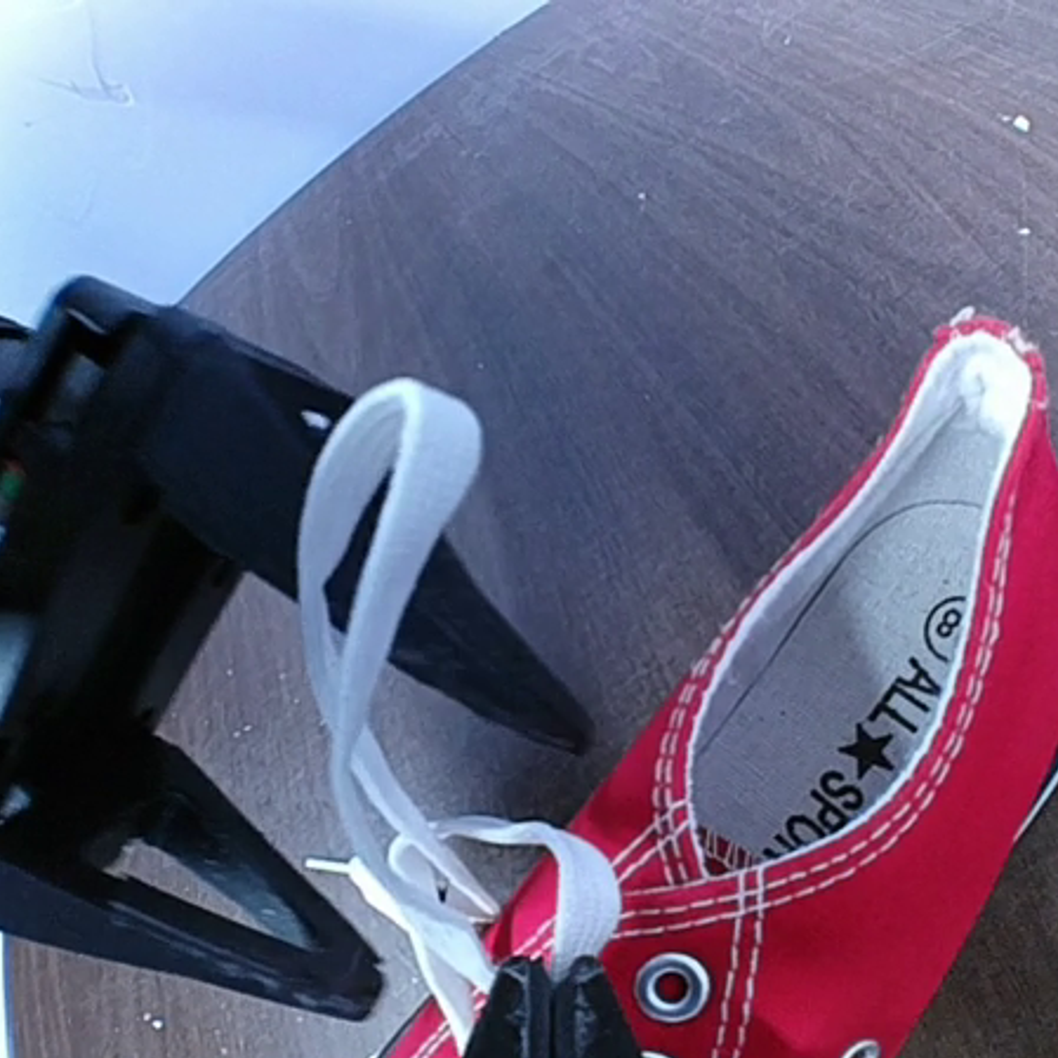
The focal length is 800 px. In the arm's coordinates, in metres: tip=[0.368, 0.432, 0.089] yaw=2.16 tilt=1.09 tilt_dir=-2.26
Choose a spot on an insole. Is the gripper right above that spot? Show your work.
Insole: pixel (823, 708)
Spot straight below the gripper: (723, 1000)
Error right in the image ≈ 0.034 m
Error up in the image ≈ 0.044 m
Image right, in the arm's axes = (cos(yaw), sin(yaw)) = (cos(2.16), sin(2.16)) = (-0.556, 0.831)
Image up, in the arm's axes = (-sin(yaw), cos(yaw)) = (-0.831, -0.556)
Move = error right · image right + error up · image up = 0.034 · (-0.556, 0.831) + 0.044 · (-0.831, -0.556) = (-0.055, 0.004) m
Target = tip + move = (0.368, 0.432) + (-0.055, 0.004) = (0.313, 0.436) m
Distance to move = √((-0.055)² + 0.004²) = 0.055 m
Lined up (within 0.02 m)? 0.055 ≥ 0.02, so no
